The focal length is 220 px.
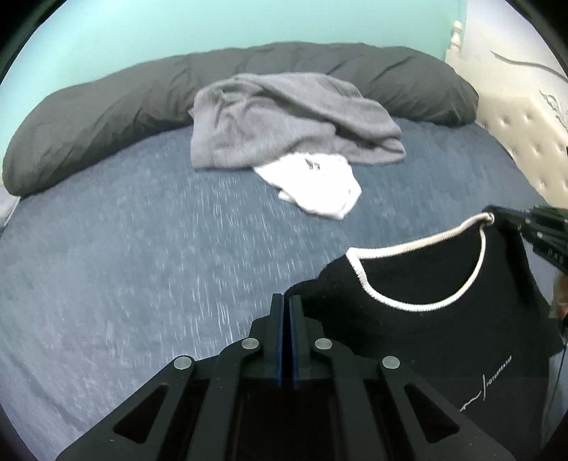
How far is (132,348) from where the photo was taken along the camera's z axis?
0.532 feet

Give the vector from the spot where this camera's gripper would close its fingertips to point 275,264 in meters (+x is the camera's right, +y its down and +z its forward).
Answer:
(-0.010, -0.010, 0.105)

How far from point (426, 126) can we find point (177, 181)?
0.738m

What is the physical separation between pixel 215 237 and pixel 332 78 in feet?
1.319

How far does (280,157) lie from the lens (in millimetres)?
330

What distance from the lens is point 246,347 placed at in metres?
0.074

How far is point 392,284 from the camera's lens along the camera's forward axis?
15.7 cm

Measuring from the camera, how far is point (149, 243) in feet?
0.798

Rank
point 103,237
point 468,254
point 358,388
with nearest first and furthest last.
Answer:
point 358,388 < point 468,254 < point 103,237

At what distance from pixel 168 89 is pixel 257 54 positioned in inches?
10.13

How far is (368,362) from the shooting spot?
0.071 metres

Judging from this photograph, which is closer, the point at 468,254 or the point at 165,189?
the point at 468,254

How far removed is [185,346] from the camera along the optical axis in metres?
0.173

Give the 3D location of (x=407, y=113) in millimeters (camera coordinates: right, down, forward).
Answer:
(386, -401, 521)

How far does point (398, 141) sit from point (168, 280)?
497 mm

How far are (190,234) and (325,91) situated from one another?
35.9cm

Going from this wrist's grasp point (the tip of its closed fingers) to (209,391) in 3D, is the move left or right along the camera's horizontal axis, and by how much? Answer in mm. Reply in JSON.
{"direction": "left", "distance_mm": 22}

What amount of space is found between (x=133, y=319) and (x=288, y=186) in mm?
259

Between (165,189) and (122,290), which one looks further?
(165,189)

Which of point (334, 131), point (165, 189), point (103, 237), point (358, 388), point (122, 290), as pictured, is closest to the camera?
point (358, 388)

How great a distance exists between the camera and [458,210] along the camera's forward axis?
1.024 ft

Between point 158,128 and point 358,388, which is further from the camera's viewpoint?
point 158,128

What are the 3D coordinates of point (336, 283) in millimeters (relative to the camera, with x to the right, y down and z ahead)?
(32, 27, 133)

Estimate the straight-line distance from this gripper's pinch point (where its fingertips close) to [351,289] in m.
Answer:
0.044

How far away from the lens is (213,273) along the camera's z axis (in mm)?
223

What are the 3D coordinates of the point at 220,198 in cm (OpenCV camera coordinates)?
(-9.0, -6.0, 29.5)

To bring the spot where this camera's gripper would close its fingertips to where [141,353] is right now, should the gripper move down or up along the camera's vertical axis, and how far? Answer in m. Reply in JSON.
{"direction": "down", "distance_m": 0.077}
